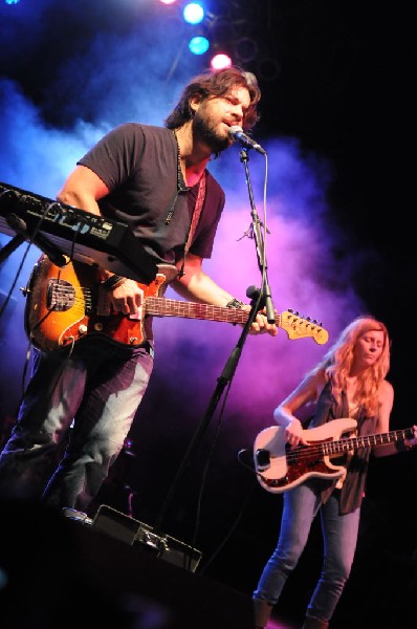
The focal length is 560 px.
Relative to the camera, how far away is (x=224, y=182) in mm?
7793

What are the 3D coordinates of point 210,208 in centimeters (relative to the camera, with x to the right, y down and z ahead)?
(1, -69, 365)

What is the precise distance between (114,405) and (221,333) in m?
4.88

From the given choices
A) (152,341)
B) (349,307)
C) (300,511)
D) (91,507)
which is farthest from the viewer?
(349,307)

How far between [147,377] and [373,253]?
5062 millimetres

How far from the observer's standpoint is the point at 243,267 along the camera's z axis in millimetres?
7715

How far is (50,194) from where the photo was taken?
25.5 ft

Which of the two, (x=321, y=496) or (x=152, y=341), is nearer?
(x=152, y=341)

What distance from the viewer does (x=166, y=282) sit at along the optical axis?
127 inches

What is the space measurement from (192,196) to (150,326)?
900 mm

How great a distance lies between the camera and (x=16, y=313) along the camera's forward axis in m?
7.54

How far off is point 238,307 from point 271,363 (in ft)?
13.4

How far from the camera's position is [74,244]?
211 centimetres

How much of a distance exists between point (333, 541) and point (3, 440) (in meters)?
3.79

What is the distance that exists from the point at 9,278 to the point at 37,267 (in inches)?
202

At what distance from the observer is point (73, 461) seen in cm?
281

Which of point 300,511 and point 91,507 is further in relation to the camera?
point 91,507

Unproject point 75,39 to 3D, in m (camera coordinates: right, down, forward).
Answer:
(-1.76, -3.64, 7.44)

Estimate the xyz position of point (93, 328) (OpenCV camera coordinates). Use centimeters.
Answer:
(-57, 7, 281)

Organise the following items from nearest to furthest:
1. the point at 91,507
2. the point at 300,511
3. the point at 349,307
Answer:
the point at 300,511 < the point at 91,507 < the point at 349,307

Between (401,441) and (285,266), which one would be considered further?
(285,266)

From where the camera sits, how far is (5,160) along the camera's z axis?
7598 millimetres

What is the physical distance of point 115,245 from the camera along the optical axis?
202 centimetres
